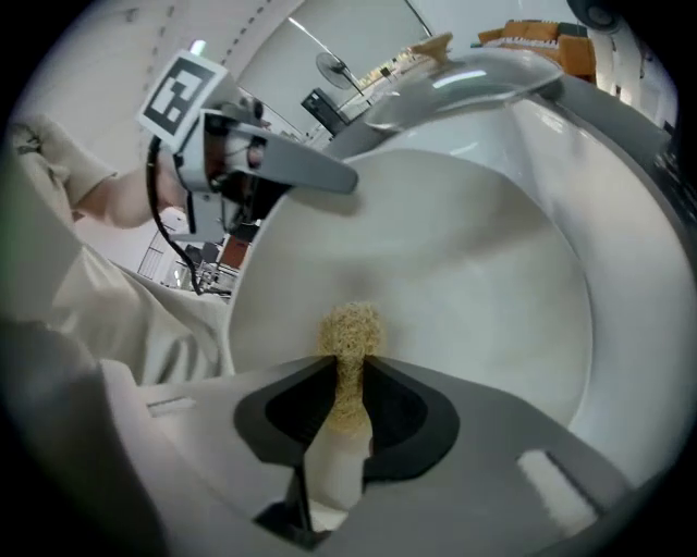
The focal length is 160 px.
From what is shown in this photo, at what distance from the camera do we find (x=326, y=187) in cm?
11.7

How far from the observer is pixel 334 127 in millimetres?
2529

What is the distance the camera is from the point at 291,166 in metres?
0.101

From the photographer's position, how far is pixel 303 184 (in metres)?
0.112

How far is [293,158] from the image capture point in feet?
0.320

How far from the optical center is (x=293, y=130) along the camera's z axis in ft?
8.994

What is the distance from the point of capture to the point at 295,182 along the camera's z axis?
109 mm

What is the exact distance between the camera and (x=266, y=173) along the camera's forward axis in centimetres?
9.9
